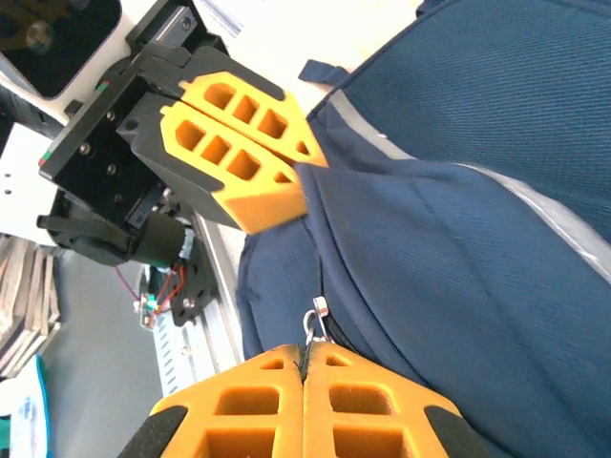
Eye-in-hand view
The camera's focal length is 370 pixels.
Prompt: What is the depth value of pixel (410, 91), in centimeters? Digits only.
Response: 21

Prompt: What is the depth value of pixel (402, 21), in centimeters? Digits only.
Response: 35

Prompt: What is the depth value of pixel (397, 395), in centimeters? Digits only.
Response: 7

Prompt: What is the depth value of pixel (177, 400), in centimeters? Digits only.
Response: 7

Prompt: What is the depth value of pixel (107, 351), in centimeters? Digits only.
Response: 52

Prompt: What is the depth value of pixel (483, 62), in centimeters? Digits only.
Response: 18

